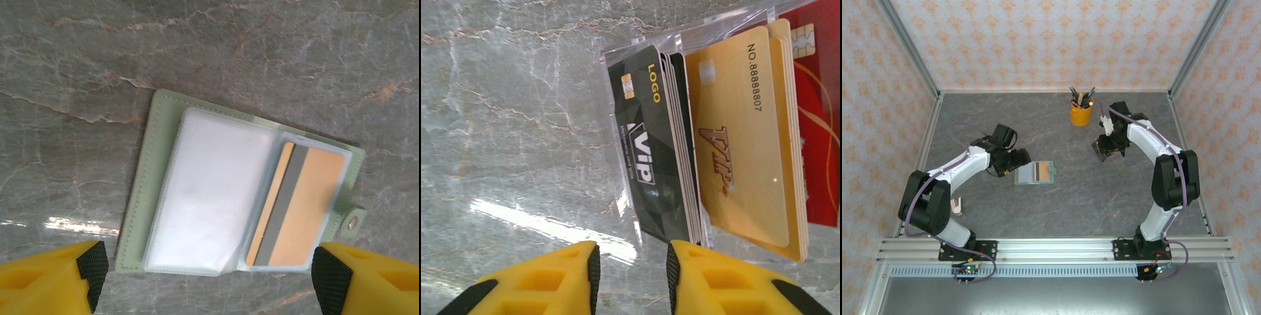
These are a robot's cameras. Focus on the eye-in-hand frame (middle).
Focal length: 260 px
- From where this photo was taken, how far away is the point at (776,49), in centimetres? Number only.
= 8.7
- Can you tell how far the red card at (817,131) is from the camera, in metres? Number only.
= 0.099
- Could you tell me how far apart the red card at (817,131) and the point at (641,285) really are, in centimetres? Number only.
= 14.5
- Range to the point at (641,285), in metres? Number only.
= 0.180
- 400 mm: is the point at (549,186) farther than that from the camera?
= No
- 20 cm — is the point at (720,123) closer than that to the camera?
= Yes
